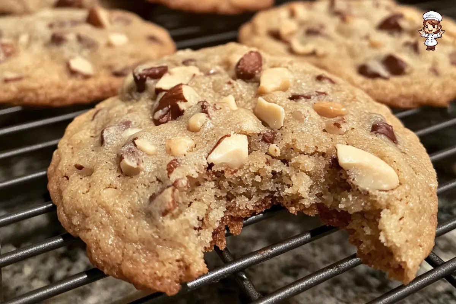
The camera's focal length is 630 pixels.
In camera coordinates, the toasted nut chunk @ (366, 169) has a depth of 5.1 inches.
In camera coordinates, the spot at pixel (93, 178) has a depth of 5.3 inches.
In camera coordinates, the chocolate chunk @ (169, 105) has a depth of 5.7 inches.
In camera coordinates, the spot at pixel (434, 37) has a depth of 7.2 inches.
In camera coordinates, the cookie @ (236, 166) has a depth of 5.3 inches.
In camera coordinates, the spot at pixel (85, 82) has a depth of 6.9 inches.
